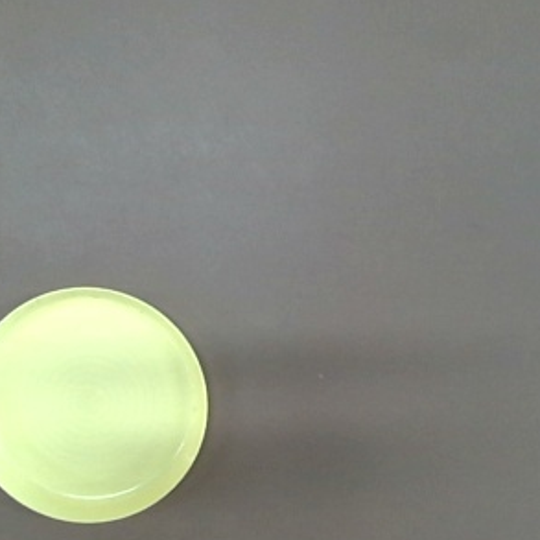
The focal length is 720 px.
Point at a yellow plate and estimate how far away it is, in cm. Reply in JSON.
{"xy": [85, 391], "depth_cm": 56.2}
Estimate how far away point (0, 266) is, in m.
0.551
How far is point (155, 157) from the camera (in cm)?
54.5
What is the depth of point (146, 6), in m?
0.532
